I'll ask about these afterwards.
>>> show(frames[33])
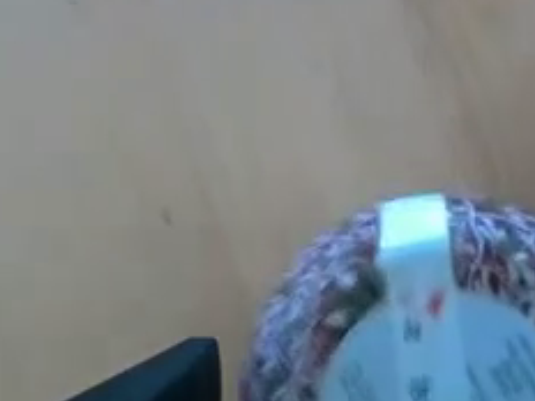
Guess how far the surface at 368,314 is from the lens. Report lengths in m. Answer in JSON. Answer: {"result_m": 0.097}
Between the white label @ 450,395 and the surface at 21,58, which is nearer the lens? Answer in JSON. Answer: {"result": "white label @ 450,395"}
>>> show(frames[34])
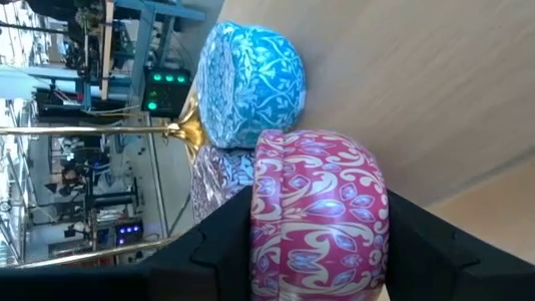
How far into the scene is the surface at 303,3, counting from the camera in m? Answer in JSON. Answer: {"result_m": 0.158}
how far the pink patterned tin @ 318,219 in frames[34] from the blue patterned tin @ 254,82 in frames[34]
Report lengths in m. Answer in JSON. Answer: {"result_m": 0.077}
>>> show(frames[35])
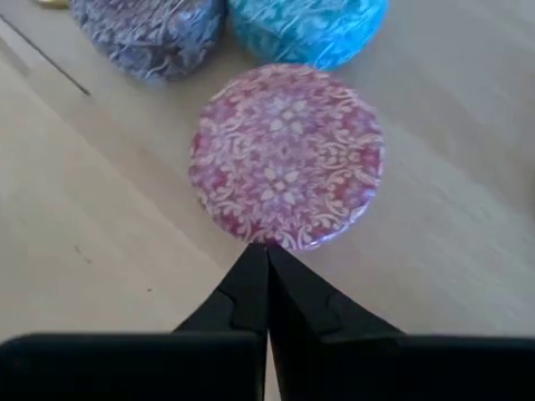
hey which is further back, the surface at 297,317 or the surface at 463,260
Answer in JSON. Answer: {"result": "surface at 463,260"}
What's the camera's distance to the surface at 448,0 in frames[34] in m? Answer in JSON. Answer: {"result_m": 0.095}
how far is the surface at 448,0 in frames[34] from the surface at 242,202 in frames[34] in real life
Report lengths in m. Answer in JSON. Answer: {"result_m": 0.086}
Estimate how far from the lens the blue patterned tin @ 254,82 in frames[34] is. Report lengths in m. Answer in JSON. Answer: {"result_m": 0.139}
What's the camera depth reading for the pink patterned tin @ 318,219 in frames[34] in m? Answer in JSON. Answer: {"result_m": 0.080}
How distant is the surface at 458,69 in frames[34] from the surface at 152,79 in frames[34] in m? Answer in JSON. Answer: {"result_m": 3.590}
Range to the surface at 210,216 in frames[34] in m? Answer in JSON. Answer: {"result_m": 0.082}
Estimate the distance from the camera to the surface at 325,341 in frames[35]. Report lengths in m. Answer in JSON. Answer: {"result_m": 0.059}
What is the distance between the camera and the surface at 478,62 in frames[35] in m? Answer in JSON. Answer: {"result_m": 0.154}
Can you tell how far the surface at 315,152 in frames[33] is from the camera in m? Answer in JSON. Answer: {"result_m": 0.142}
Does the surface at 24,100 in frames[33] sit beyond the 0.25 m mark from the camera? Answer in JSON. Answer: {"result": false}
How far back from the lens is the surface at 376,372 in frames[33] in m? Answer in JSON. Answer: {"result_m": 0.096}
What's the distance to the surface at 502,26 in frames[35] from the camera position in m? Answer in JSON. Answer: {"result_m": 0.156}
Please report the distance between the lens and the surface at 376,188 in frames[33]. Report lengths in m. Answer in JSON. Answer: {"result_m": 0.139}
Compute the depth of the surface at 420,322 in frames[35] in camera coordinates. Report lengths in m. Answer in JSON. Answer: {"result_m": 0.138}
